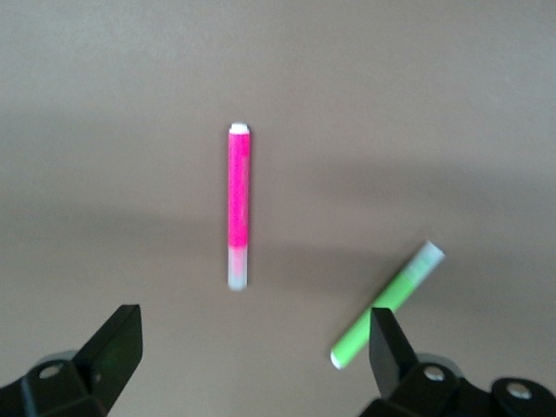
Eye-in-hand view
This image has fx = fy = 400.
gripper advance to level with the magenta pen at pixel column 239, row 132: 146 mm.
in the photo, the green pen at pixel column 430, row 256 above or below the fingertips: Above.
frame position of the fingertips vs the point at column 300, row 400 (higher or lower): Higher.
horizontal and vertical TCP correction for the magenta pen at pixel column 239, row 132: 23 mm left, 75 mm up.
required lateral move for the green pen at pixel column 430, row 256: Right.
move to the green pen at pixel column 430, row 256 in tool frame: 128 mm right, 25 mm down, 151 mm forward.
